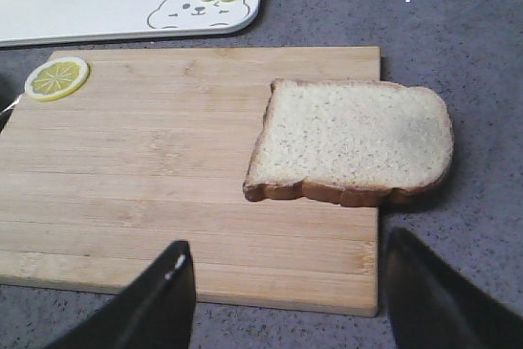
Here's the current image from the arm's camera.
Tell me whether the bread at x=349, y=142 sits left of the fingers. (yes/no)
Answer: No
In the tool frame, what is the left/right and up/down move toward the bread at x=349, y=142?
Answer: Right 41 mm, down 46 mm
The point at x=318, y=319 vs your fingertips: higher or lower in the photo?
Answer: Lower
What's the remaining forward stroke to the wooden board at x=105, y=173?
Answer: 232 mm
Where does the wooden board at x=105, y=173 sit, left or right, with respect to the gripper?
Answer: Left
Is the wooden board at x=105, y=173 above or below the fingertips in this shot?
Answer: Above
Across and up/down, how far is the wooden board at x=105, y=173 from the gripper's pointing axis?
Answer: Left 142 mm, down 80 mm
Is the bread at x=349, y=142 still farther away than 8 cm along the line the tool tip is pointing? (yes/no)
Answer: Yes
